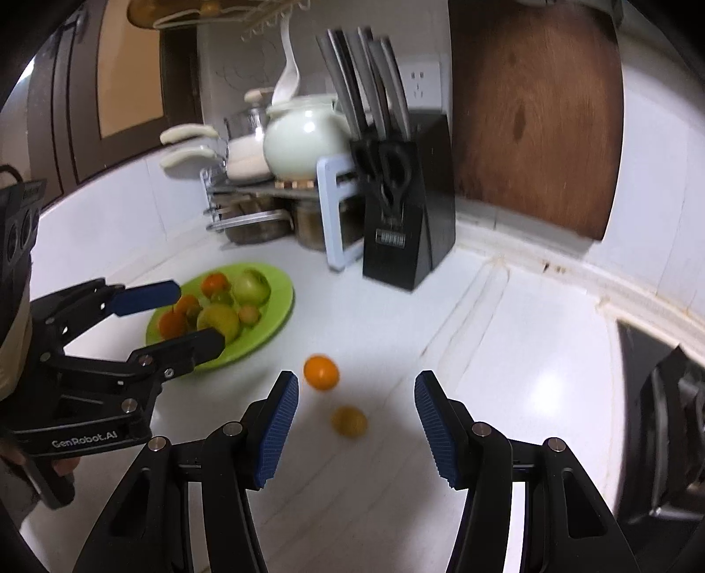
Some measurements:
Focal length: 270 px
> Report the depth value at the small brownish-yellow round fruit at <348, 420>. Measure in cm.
19.7 cm
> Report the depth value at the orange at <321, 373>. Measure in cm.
23.1 cm
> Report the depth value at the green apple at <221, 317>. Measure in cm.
26.7 cm
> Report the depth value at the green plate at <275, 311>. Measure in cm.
31.6 cm
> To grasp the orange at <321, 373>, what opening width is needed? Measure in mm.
34 mm
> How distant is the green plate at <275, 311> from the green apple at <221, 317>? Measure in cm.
6.9 cm
